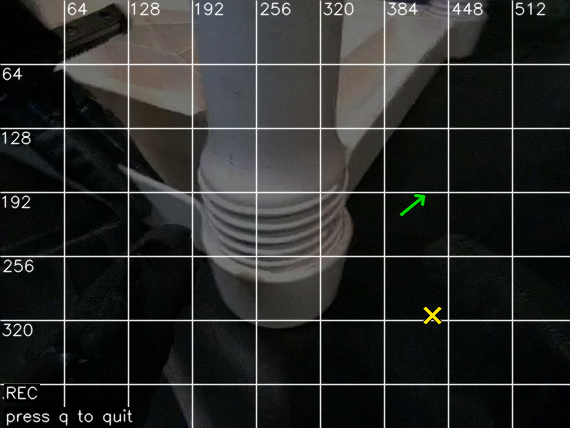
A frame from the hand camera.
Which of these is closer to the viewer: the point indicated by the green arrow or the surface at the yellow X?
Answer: surface at the yellow X
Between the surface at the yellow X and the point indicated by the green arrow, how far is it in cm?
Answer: 9.1
